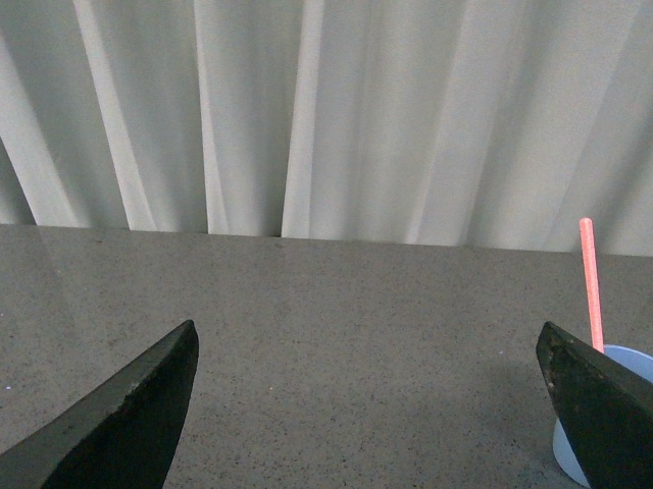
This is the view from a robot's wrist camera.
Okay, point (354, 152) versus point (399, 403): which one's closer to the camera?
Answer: point (399, 403)
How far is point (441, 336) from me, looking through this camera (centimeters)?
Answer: 48.0 centimetres
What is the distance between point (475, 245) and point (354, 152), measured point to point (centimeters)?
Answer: 26.8 centimetres
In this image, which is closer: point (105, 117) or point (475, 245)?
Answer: point (105, 117)
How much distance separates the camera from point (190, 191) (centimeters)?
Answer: 66.4 centimetres
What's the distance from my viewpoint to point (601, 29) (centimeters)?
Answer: 48.0 centimetres
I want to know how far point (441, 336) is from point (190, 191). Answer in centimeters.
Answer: 44.9 centimetres
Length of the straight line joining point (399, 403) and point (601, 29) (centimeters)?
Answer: 49.4 centimetres
